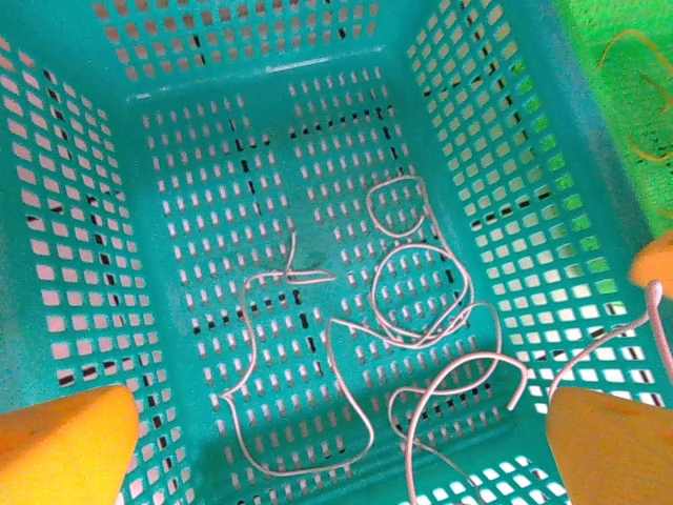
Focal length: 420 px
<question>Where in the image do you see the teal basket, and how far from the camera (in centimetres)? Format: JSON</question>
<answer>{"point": [75, 210], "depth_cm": 19.1}</answer>
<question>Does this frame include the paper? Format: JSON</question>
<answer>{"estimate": false}</answer>
